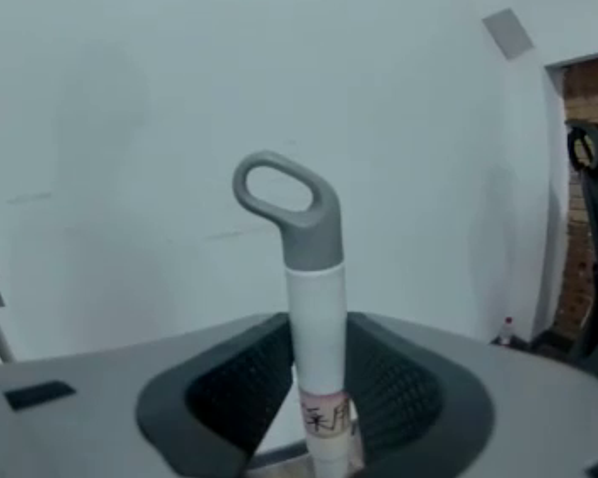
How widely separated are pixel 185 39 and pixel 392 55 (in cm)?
58.0

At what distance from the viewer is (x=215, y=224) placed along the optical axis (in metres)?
0.596

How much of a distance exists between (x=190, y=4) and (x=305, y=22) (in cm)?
29.9

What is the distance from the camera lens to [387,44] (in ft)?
1.937

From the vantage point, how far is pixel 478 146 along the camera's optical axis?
780 mm

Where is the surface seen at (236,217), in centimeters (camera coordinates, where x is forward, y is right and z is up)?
(60.6, -14.9, 4.8)

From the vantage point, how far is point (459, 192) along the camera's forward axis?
794 mm

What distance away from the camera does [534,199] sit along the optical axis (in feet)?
2.750

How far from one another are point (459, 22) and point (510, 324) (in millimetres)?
1399

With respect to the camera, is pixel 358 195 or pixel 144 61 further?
pixel 358 195

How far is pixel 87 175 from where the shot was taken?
0.487 meters

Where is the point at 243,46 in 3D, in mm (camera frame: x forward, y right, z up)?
(499, -145, 451)

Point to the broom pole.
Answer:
(322, 368)

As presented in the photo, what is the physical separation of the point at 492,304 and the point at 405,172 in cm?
82.1

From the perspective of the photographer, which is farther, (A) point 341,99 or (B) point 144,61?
(A) point 341,99

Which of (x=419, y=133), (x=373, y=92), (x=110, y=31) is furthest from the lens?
(x=419, y=133)

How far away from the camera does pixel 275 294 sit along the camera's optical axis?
681 millimetres

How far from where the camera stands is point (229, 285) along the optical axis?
2.103 feet
